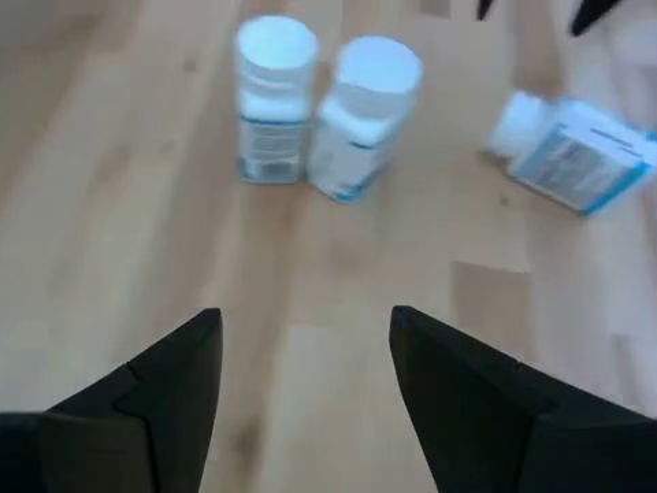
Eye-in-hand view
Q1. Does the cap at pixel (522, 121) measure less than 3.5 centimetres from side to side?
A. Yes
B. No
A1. A

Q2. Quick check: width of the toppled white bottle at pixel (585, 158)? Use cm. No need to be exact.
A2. 6 centimetres

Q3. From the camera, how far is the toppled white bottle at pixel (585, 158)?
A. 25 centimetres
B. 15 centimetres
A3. A

